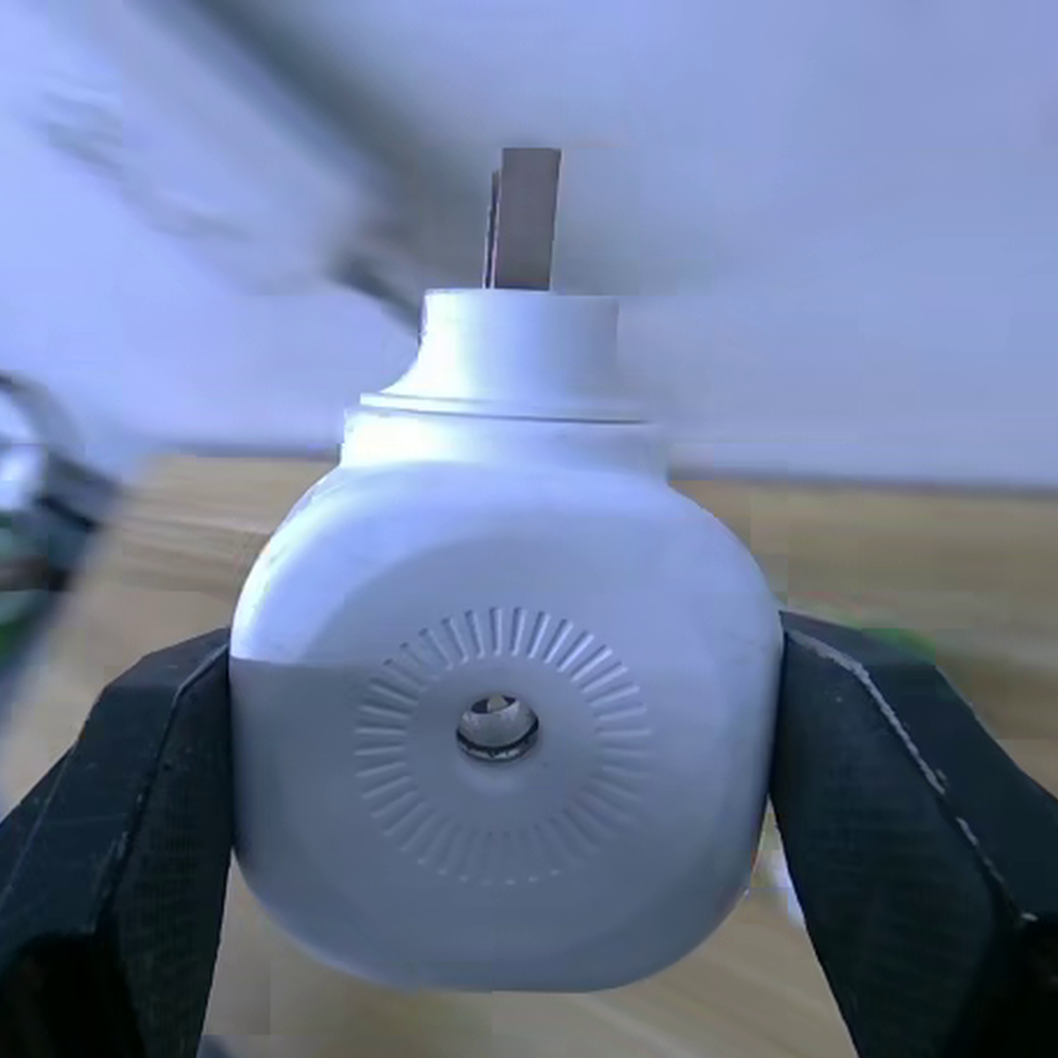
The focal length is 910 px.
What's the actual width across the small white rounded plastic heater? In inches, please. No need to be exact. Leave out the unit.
2
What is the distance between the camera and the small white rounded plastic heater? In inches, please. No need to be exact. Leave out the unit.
3
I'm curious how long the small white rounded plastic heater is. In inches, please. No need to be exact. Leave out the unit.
3
